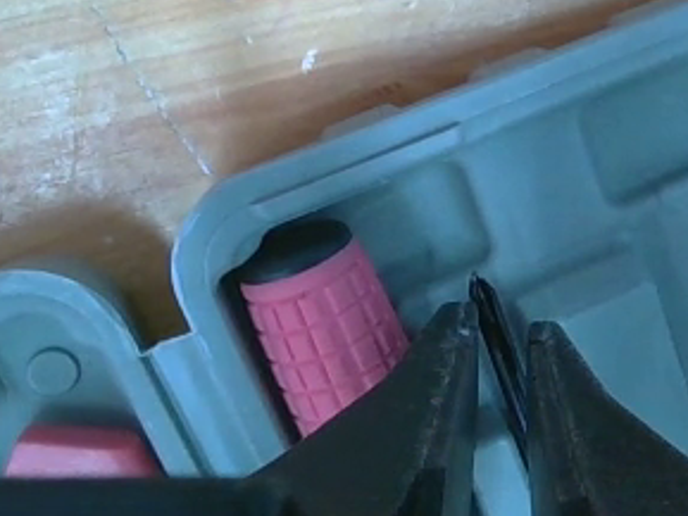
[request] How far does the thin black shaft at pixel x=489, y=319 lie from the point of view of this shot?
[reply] The camera is 15.5 cm from the thin black shaft at pixel x=489, y=319.
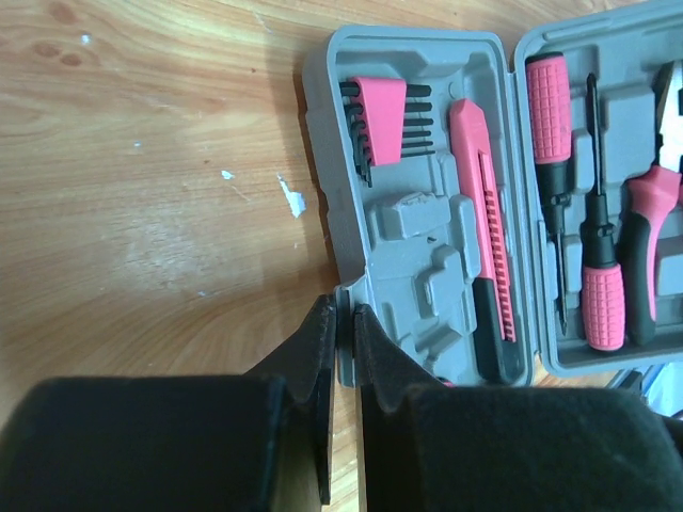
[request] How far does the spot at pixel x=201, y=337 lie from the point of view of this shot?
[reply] The camera is 13.6 cm from the spot at pixel x=201, y=337.
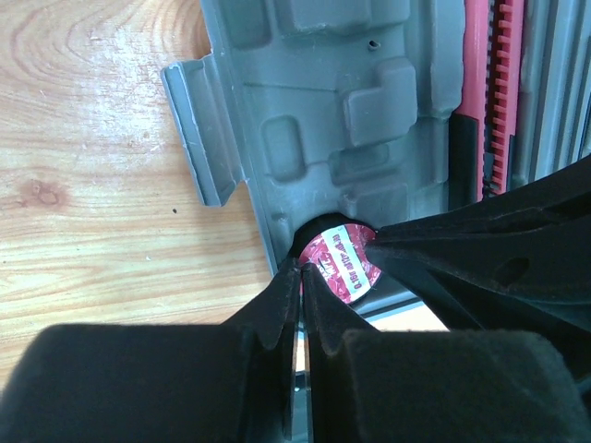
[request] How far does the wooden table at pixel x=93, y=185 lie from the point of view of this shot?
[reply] The camera is 13.7 cm from the wooden table at pixel x=93, y=185.
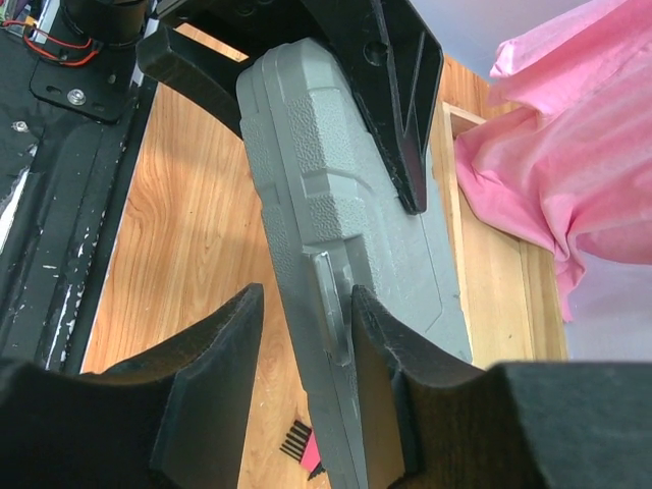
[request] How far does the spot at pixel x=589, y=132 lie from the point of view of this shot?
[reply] The camera is 47.8 cm from the spot at pixel x=589, y=132.
